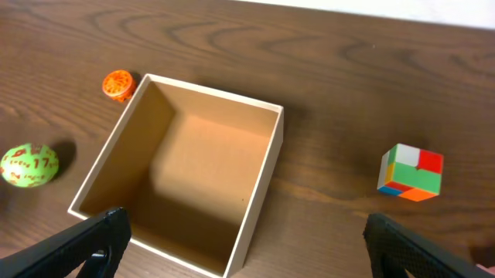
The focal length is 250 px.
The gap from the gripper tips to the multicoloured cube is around 10.4 in.
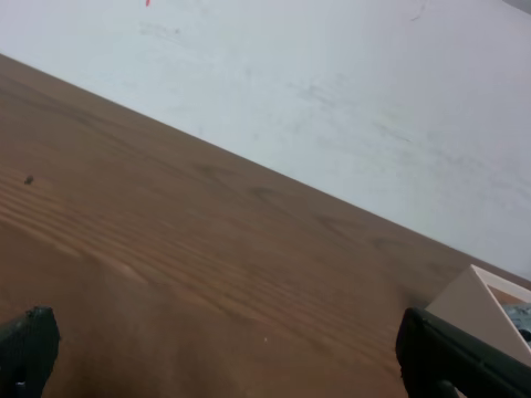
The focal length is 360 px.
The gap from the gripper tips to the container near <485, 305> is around 13.2 in.
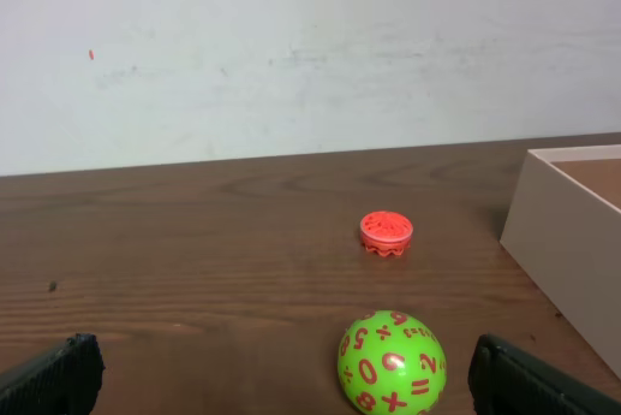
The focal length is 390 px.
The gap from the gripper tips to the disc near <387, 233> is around 12.1 in.
